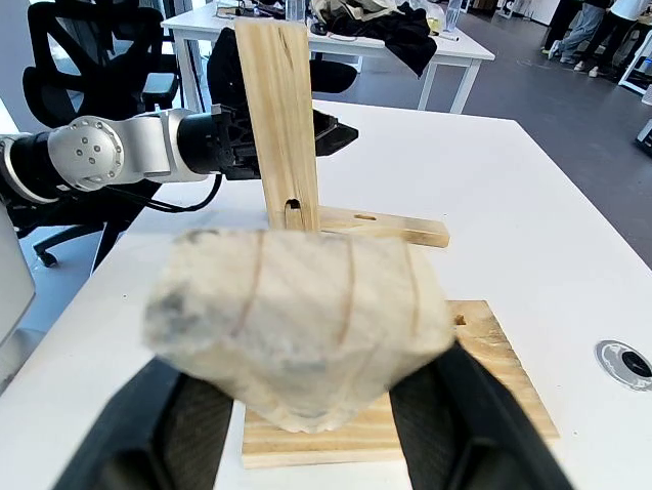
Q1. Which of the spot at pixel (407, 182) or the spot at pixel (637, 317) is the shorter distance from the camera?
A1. spot at pixel (637, 317)

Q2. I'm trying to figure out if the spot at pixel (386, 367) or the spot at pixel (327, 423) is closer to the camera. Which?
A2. spot at pixel (386, 367)

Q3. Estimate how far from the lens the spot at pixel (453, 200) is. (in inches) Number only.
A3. 18.4

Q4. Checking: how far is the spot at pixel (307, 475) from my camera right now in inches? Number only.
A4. 7.8

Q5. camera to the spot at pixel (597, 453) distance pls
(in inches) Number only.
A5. 8.7

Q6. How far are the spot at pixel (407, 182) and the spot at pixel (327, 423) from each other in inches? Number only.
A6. 17.9

